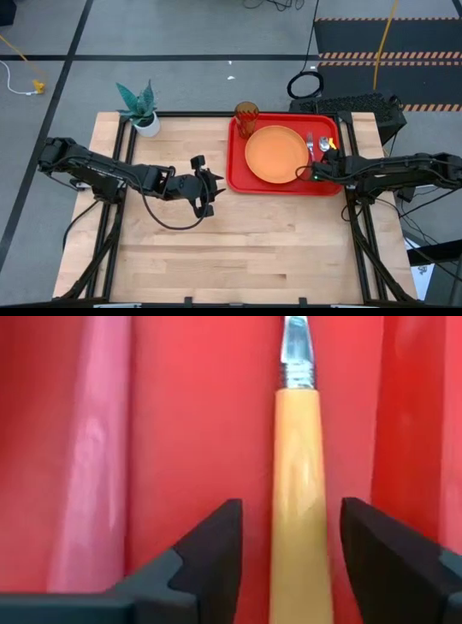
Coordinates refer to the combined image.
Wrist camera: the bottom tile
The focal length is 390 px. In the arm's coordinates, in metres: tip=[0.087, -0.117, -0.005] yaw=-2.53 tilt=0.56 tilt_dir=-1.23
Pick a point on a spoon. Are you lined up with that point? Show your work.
Spoon: at (294, 409)
Spot straight below the gripper: (289, 511)
Error right in the picture ≈ 0.000 m
Error up in the picture ≈ 0.028 m
Picture right, in the arm's axes = (cos(yaw), sin(yaw)) = (cos(-2.53), sin(-2.53)) = (-0.819, -0.574)
Picture up, in the arm's axes = (-sin(yaw), cos(yaw)) = (0.574, -0.819)
Move = error right * picture right + error up * picture up = 0.000 * (-0.819, -0.574) + 0.028 * (0.574, -0.819) = (0.016, -0.023) m
New position = tip + move = (0.087, -0.117) + (0.016, -0.023) = (0.103, -0.140) m
Length of the move = sqrt(0.016^2 + (-0.023)^2) = 0.028 m
Lined up (within 0.02 m)? 0.028 >= 0.02, so no
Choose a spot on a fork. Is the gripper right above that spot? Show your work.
Fork: at (94, 409)
Spot straight below the gripper: (289, 511)
Error right in the picture ≈ -0.054 m
Error up in the picture ≈ 0.026 m
Picture right, in the arm's axes = (cos(yaw), sin(yaw)) = (cos(-2.53), sin(-2.53)) = (-0.819, -0.574)
Picture up, in the arm's axes = (-sin(yaw), cos(yaw)) = (0.574, -0.819)
Move = error right * picture right + error up * picture up = -0.054 * (-0.819, -0.574) + 0.026 * (0.574, -0.819) = (0.059, 0.010) m
New position = tip + move = (0.087, -0.117) + (0.059, 0.010) = (0.146, -0.107) m
Length of the move = sqrt(0.059^2 + 0.010^2) = 0.060 m
Lined up (within 0.02 m)? 0.060 >= 0.02, so no
